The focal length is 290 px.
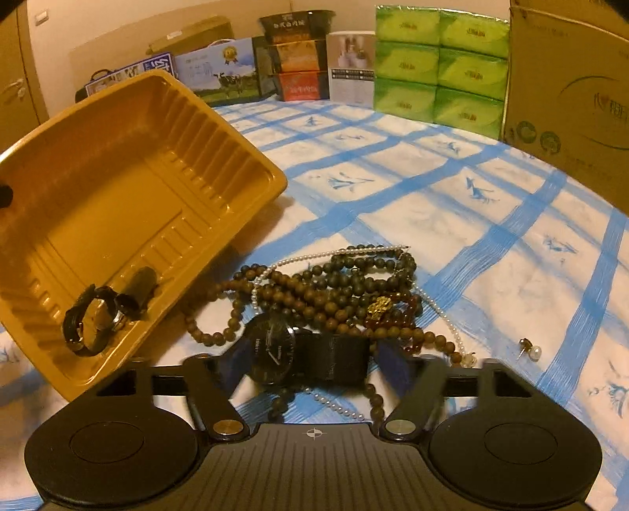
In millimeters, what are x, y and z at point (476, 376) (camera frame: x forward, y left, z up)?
(74, -49, -32)

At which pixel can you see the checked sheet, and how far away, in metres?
(491, 220), 0.253 metres

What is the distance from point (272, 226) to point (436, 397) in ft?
0.751

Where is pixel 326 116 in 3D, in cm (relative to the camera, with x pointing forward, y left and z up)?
(52.4, -2.9, 30.5)

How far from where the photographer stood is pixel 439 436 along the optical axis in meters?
0.051

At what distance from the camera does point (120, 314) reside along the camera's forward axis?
184 millimetres

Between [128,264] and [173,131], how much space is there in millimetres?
158

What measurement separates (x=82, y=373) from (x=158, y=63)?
877 mm

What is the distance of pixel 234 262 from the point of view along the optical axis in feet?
0.786

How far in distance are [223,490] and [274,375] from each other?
10.6 centimetres

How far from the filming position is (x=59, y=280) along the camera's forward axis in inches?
7.13

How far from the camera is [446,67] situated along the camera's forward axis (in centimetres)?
39.5

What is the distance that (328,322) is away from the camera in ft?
0.573

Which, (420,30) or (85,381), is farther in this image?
(420,30)

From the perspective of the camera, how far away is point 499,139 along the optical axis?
414 mm

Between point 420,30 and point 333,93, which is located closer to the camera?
point 420,30

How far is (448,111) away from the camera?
0.445 metres

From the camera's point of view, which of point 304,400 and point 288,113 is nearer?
point 304,400

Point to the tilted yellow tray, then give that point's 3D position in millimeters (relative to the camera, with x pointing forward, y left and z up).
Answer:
[118,189], at (239, 194, 82)

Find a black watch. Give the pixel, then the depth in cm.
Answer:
[275,350], 13.6 cm
